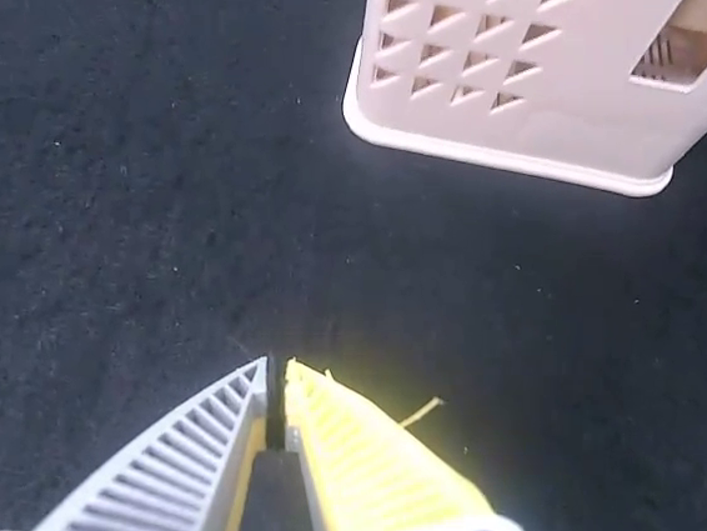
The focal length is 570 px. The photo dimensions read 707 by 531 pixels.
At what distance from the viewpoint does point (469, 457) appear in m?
0.19

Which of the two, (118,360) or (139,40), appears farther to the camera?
(139,40)

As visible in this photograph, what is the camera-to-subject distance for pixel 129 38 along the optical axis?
260mm

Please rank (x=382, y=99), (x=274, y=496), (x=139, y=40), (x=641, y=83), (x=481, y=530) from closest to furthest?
(x=481, y=530)
(x=274, y=496)
(x=641, y=83)
(x=382, y=99)
(x=139, y=40)

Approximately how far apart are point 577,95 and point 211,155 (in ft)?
0.47

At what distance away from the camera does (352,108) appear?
246 mm

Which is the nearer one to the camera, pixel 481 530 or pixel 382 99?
pixel 481 530

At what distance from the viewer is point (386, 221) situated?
0.749 ft

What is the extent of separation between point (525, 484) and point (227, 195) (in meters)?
0.15

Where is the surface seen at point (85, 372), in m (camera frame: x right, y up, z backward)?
(-0.091, -0.036, -0.189)

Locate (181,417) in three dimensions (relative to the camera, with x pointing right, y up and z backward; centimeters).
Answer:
(-3.2, -2.8, -10.4)

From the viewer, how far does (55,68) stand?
0.25 m

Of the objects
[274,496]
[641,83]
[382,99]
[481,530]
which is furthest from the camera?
[382,99]

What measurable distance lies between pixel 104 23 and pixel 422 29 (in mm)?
159

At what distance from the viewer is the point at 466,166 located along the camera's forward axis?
0.802ft

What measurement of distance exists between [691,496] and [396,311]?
0.11 metres

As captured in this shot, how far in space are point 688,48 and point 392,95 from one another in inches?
3.91

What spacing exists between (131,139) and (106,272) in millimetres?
62

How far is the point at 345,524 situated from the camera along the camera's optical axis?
8.4 cm

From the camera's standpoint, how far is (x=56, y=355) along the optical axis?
0.19 metres

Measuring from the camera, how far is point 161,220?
0.716 ft

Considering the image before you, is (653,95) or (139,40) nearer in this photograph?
(653,95)

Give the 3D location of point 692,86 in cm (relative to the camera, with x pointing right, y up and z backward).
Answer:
(11.4, 6.0, -19.7)
